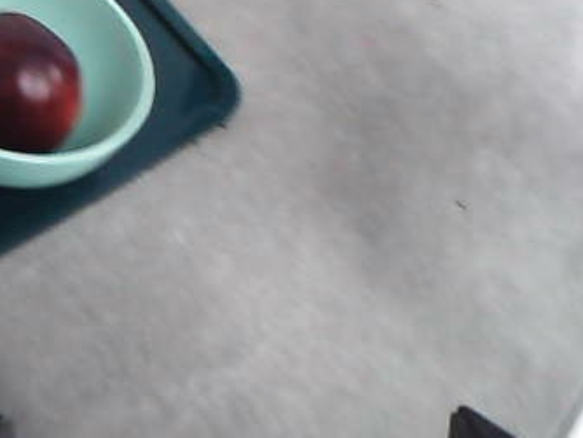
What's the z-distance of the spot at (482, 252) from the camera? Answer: Roughly 50.5 centimeters
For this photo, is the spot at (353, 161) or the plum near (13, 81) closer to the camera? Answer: The plum near (13, 81)
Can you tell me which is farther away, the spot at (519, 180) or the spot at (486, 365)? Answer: The spot at (519, 180)
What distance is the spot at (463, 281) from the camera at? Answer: Roughly 48.4 centimeters
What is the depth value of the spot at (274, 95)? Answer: Roughly 49.1 centimeters
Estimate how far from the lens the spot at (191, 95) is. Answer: Roughly 45.3 centimeters
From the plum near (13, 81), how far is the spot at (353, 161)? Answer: Roughly 22.3 centimeters
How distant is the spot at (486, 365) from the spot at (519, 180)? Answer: Roughly 15.7 centimeters
